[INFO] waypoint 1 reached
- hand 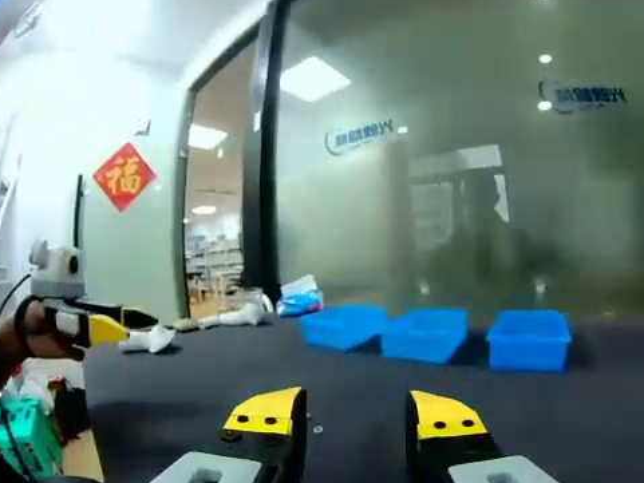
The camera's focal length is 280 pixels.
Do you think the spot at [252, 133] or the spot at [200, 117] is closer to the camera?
the spot at [252, 133]

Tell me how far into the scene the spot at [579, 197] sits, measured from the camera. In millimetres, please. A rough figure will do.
about 412 mm

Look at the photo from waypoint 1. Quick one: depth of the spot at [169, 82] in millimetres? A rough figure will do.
about 1630 mm

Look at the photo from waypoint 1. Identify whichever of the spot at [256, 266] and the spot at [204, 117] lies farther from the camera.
the spot at [204, 117]

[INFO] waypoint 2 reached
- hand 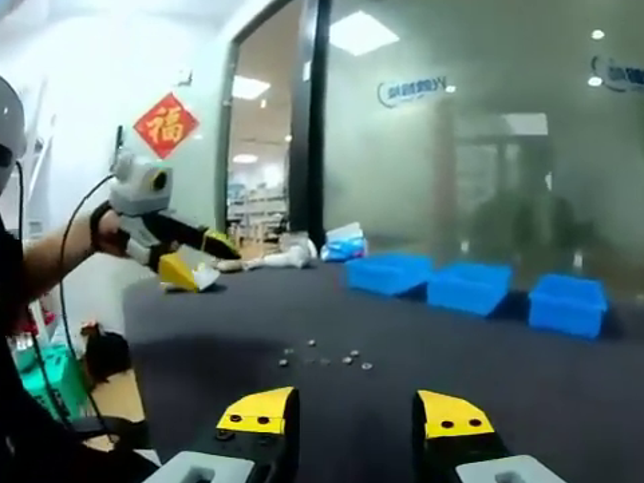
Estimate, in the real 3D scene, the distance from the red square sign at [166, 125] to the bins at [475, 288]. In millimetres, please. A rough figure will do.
about 1860 mm

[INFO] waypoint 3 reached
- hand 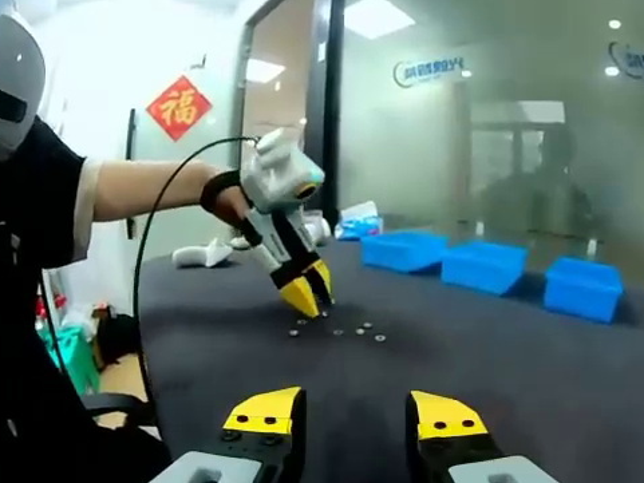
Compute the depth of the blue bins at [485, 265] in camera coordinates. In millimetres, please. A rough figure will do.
about 366 mm

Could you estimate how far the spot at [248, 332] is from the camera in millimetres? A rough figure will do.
about 280 mm

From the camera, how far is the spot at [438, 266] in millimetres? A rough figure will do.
about 529 mm

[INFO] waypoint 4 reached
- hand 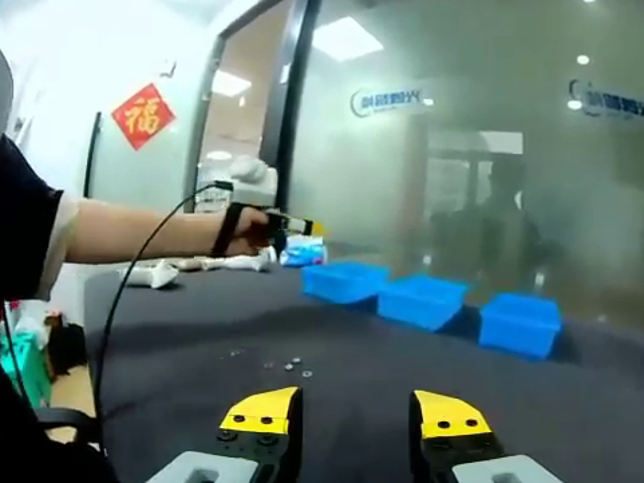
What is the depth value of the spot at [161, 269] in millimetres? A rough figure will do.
about 519 mm

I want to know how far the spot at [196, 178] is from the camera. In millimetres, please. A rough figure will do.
about 1728 mm

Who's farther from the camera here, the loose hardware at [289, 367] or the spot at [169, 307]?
the spot at [169, 307]

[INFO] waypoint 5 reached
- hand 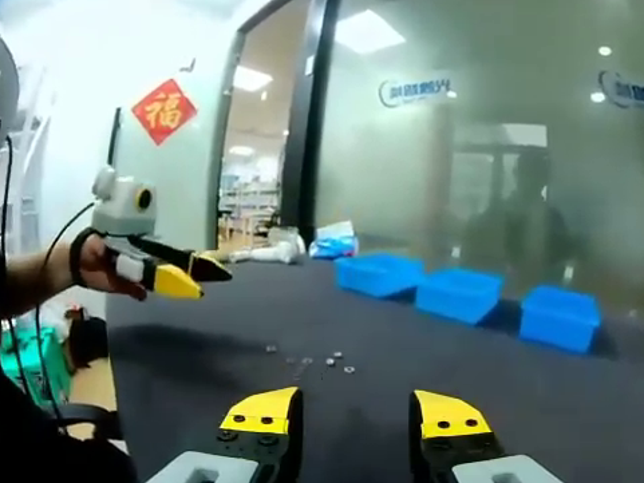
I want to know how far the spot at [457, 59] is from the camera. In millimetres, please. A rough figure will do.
about 600 mm

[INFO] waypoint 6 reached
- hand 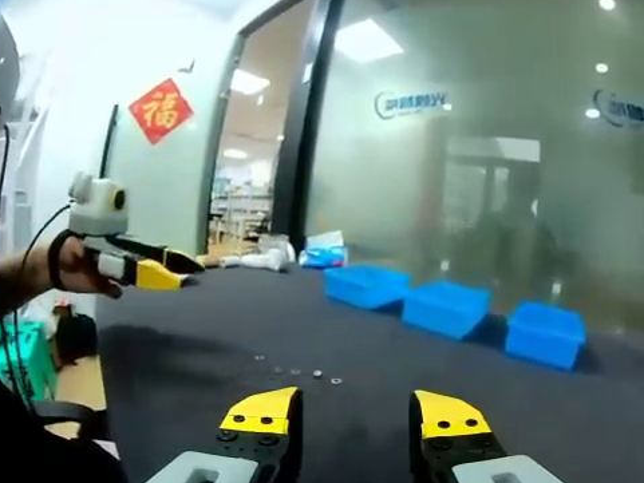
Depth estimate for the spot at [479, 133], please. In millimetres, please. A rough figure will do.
about 590 mm

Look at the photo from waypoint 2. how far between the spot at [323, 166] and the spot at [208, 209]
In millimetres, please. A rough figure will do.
about 1030 mm

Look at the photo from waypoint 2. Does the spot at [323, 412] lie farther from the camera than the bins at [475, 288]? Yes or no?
no

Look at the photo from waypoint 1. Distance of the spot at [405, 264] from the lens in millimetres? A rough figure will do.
about 703 mm

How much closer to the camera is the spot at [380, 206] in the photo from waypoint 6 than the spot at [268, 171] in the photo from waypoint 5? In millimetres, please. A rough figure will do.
612 mm

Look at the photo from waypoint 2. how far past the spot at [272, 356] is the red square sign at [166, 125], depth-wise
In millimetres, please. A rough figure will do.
about 1217 mm

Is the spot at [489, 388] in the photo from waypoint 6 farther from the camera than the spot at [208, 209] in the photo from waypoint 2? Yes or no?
no

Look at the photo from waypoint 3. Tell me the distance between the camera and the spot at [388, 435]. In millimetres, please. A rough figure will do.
about 138 mm

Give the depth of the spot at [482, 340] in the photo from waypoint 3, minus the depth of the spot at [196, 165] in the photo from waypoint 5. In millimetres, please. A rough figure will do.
-1413 mm

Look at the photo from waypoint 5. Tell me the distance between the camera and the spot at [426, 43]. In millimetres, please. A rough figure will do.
about 661 mm

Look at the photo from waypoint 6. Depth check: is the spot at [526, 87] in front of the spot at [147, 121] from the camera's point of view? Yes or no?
yes

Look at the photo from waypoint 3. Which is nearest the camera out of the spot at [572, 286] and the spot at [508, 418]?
the spot at [508, 418]

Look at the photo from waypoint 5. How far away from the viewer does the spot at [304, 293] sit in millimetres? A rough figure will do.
about 500 mm

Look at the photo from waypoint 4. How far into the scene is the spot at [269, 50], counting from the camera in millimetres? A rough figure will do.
about 1275 mm

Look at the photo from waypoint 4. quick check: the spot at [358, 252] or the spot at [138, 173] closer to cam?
the spot at [358, 252]

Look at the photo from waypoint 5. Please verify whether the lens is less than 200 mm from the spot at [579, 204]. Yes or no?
no

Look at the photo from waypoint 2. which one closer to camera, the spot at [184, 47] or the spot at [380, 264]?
the spot at [380, 264]

